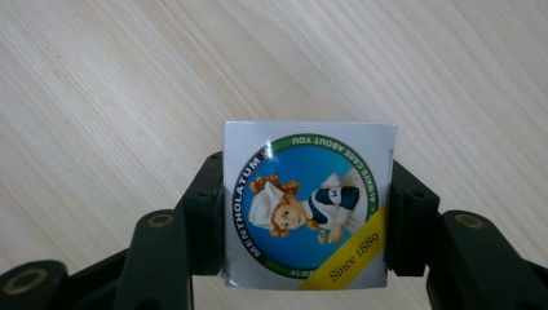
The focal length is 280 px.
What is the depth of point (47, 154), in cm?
16.3
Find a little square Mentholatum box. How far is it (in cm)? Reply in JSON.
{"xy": [306, 171], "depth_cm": 7.6}
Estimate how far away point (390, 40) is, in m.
0.180
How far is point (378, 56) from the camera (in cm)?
18.0
